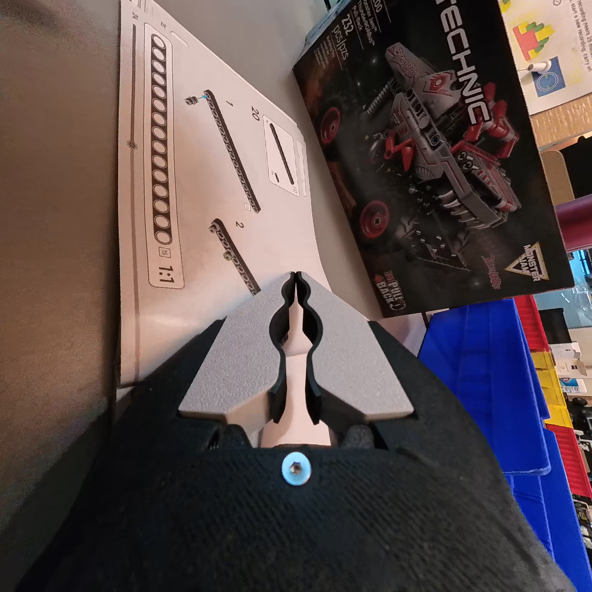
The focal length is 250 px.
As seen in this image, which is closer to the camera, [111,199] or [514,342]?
[111,199]

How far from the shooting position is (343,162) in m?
0.236

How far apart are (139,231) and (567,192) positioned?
1.614 meters

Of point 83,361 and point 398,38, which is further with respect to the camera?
point 398,38

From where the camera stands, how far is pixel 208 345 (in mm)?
83

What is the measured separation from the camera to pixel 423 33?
17.5cm

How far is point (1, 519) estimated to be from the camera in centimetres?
6.6

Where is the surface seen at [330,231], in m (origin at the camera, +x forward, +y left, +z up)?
(0.223, -0.031, 0.058)

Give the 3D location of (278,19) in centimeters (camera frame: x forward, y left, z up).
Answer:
(23.8, 1.6, 26.5)

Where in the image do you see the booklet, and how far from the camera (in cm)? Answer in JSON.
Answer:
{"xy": [208, 160], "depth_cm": 14.1}

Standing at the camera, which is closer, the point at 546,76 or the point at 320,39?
the point at 320,39

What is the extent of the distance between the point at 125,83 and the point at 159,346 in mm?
123

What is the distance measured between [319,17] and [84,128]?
0.384 metres

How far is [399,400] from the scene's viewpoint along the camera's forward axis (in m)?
0.067

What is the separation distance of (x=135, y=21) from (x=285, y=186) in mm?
111

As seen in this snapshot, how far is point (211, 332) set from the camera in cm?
8.9

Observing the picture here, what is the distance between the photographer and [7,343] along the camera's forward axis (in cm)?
7.3

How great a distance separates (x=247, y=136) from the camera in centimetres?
16.8
